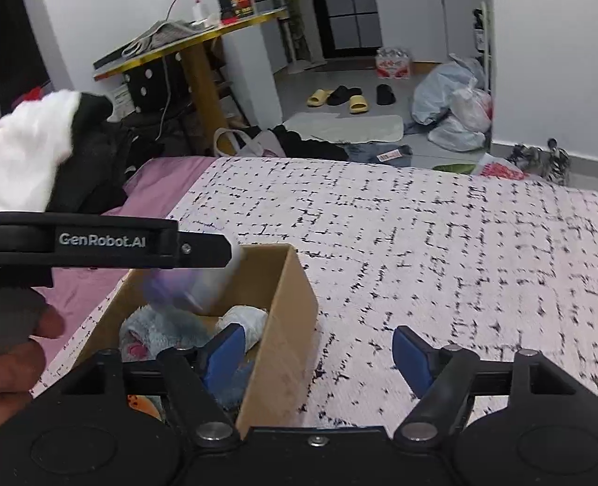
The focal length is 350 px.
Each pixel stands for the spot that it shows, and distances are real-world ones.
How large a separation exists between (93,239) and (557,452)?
14.1 centimetres

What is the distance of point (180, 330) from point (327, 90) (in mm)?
2098

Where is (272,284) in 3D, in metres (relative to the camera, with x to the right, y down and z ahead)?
(-0.023, 0.036, 0.303)

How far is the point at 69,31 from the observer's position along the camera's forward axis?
3.532 feet

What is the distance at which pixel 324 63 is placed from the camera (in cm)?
283.6

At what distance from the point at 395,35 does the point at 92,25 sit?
1961mm

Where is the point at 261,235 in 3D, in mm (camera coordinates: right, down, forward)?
(-49, -10, 453)

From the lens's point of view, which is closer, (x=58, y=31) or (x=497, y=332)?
(x=497, y=332)

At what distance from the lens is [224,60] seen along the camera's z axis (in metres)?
1.444

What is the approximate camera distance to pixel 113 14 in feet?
3.916

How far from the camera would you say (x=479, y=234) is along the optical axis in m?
0.365

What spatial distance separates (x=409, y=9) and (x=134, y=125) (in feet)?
6.328

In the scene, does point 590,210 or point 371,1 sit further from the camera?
point 371,1

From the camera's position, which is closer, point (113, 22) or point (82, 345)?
point (82, 345)

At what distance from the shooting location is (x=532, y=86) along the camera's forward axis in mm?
989

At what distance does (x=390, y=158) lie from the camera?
54.54 inches

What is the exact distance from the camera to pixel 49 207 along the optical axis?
22.36 inches

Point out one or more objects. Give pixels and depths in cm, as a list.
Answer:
- pale blue plush [167, 326]: 25.3 cm
- box [288, 312]: 24.5 cm
